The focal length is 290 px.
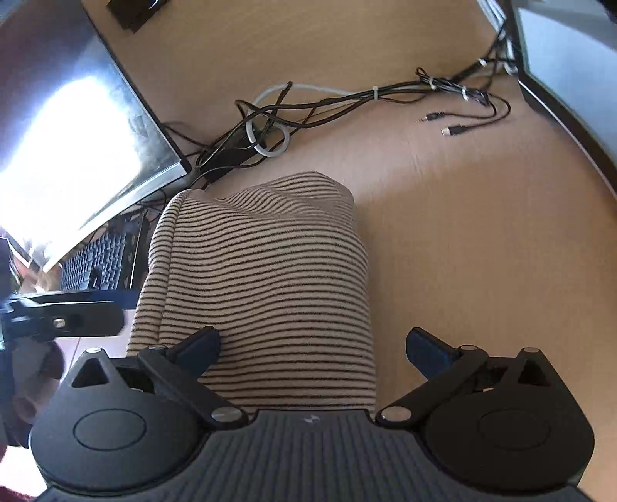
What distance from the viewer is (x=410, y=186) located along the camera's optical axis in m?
0.230

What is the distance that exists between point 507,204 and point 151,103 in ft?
1.726

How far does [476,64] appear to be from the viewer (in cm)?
24.9

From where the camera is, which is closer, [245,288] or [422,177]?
[245,288]

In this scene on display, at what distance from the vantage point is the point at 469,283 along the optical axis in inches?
6.33

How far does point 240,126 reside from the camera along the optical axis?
1.117ft

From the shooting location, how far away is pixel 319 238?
0.131 meters

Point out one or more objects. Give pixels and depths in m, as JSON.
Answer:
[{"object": "keyboard", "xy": [96, 263], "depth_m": 0.386}]

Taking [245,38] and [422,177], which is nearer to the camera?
[422,177]

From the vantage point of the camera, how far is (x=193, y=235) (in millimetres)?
137

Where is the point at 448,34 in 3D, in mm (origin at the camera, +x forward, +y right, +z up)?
(246, 166, 288)

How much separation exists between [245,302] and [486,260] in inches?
5.75

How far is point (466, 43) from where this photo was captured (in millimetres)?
246

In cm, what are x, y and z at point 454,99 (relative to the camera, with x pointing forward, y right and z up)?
(27.2, 16.3, 19.5)

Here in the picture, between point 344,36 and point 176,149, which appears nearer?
point 176,149

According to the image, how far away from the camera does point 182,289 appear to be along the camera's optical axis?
0.125 m

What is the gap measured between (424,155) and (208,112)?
344 mm

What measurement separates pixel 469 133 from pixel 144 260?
443mm
